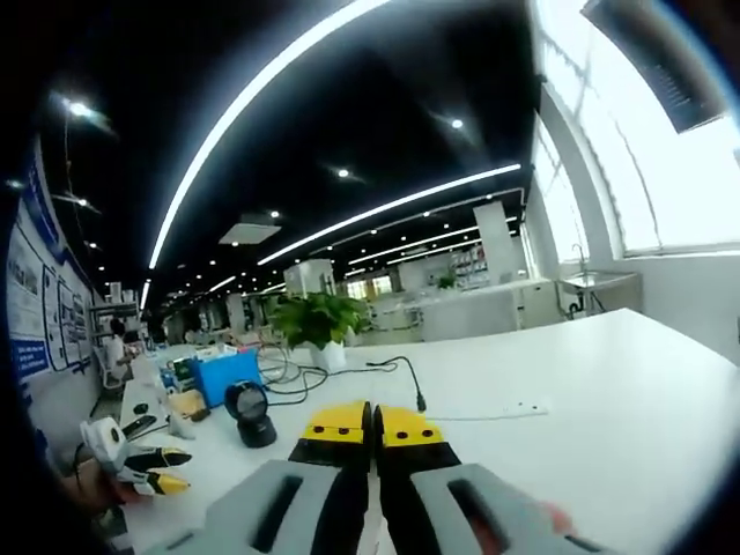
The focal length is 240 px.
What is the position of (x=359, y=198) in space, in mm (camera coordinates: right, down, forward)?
(-416, -1459, 3886)

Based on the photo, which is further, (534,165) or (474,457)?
(534,165)

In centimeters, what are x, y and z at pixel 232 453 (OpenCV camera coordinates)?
(-29.9, 33.2, 33.1)

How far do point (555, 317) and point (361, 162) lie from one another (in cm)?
304.5

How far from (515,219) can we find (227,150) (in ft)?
19.507

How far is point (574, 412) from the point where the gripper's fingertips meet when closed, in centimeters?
37.0

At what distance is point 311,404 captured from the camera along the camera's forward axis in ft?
1.926

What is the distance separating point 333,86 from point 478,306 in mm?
2210

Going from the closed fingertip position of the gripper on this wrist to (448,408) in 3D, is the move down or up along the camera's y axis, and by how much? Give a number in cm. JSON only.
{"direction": "down", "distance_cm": 19.4}

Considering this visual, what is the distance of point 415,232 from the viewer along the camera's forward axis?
5.206 metres

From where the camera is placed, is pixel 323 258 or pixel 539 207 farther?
pixel 323 258

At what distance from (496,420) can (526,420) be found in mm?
56

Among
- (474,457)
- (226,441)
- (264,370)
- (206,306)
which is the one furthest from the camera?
(206,306)

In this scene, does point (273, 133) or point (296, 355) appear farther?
point (273, 133)

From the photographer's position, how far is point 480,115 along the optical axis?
2215 mm

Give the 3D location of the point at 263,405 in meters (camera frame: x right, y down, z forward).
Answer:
(-0.245, 0.241, 0.411)

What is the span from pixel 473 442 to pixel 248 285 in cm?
604.3

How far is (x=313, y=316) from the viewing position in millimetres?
858

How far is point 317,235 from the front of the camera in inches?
182.44

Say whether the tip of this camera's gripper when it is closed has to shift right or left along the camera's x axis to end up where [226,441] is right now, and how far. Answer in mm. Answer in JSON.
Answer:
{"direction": "left", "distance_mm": 362}

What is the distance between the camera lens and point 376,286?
16.656ft

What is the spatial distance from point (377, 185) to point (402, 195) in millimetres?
606

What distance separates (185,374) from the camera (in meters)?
0.632

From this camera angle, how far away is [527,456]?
0.760ft

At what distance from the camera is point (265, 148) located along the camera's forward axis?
7.406 feet

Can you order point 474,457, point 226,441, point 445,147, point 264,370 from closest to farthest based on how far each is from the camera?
point 474,457 → point 226,441 → point 264,370 → point 445,147

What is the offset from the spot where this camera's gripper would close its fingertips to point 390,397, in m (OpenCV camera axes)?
(0.004, 0.220, 0.437)
